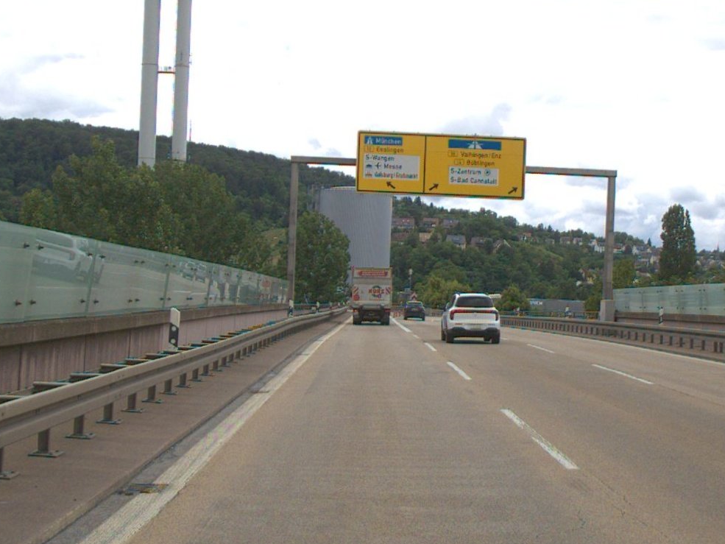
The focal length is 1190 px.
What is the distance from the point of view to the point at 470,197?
185 ft

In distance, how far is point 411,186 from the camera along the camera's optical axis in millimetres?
56387

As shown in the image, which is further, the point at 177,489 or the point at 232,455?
the point at 232,455

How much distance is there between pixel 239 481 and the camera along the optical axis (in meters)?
10.1

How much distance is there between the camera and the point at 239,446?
488 inches

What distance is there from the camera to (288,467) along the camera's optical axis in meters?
10.9

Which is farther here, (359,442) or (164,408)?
(164,408)

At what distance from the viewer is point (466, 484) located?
10041mm

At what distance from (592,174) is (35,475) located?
4927 centimetres

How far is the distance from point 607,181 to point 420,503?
49.0 metres

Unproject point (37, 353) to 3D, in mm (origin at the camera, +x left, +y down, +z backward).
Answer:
(3726, 893, -13722)

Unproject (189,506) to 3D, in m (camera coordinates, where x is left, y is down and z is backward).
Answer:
(1.28, 1.65, -8.80)

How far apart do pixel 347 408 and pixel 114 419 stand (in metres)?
4.20

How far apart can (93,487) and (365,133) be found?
1892 inches

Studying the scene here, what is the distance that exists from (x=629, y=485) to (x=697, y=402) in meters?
8.95

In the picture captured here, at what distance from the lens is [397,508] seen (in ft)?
29.0

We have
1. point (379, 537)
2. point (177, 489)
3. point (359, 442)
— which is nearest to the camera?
point (379, 537)

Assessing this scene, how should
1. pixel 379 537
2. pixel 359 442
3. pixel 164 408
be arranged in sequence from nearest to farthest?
1. pixel 379 537
2. pixel 359 442
3. pixel 164 408

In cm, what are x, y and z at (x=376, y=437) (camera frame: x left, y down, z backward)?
(-16, 177, -1330)

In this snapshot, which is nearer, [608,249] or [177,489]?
[177,489]

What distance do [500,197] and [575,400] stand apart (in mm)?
38231

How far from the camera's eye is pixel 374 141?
56466mm

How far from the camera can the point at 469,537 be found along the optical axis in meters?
7.80
